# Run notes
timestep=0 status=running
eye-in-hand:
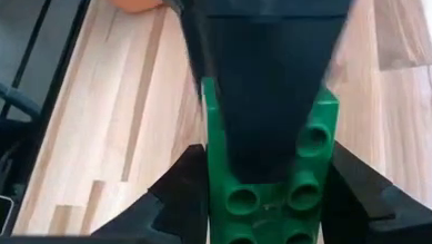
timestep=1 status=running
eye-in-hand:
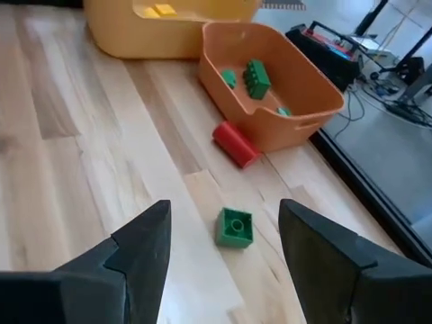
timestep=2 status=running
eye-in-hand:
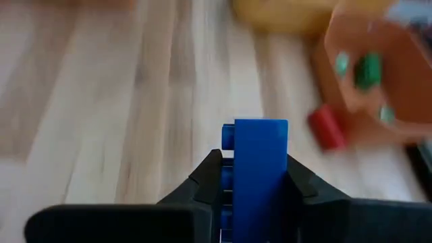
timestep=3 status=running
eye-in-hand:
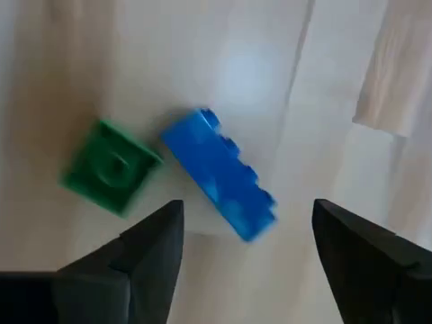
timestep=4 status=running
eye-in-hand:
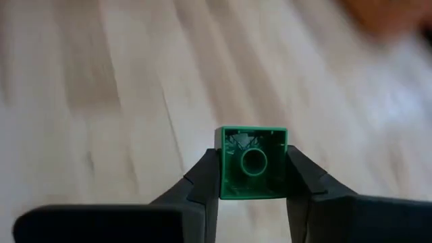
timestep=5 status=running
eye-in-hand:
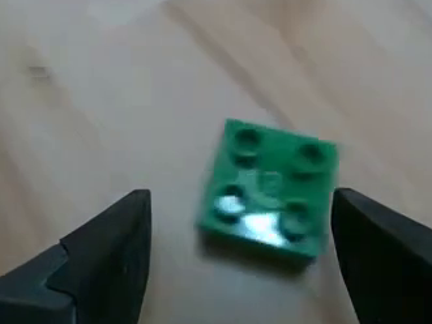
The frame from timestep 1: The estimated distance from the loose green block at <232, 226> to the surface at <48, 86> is two hundred eighty-six millimetres.
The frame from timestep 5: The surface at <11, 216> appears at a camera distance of one hundred thirty millimetres.
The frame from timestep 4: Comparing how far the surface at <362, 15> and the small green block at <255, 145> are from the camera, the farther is the surface at <362, 15>.
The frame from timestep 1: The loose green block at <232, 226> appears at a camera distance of two hundred ninety-two millimetres.
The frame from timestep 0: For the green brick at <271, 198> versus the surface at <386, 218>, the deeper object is the green brick at <271, 198>.
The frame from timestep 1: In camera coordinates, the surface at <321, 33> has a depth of two thousand fifty-six millimetres.
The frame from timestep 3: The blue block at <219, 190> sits one hundred twenty-nine millimetres from the camera.
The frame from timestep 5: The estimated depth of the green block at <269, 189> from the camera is one hundred twelve millimetres.
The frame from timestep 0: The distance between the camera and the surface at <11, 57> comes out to one thousand nine hundred ninety-nine millimetres.
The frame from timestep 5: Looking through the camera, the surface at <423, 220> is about one hundred twenty-eight millimetres away.
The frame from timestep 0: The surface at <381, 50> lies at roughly two hundred seventy-nine millimetres from the camera.
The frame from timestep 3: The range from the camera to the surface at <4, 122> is one hundred thirty-one millimetres.
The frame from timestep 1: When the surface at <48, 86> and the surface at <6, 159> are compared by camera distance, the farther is the surface at <48, 86>.
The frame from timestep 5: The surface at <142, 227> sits ninety-six millimetres from the camera.
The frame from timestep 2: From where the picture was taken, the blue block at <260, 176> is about seventy-seven millimetres away.
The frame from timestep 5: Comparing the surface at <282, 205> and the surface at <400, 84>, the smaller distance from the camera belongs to the surface at <282, 205>.
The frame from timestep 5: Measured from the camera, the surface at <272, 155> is one hundred fifteen millimetres away.
